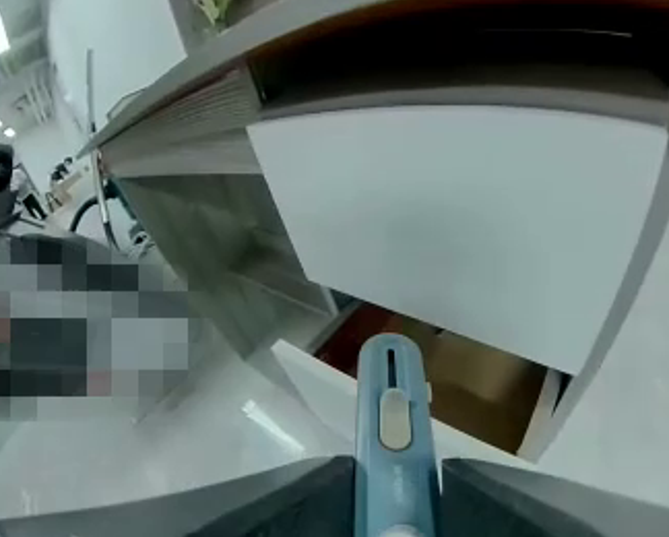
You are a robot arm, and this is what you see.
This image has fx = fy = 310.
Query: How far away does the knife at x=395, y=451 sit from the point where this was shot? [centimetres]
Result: approx. 10.3 centimetres
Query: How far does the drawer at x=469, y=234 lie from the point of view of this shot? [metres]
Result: approx. 0.123 metres
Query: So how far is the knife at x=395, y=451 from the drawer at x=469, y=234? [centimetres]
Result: approx. 9.3 centimetres
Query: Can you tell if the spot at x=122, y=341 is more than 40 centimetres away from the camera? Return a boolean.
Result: true
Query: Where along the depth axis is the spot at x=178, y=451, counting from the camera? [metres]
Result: approx. 0.794 metres
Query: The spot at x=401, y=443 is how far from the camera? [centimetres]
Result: approx. 10.5 centimetres
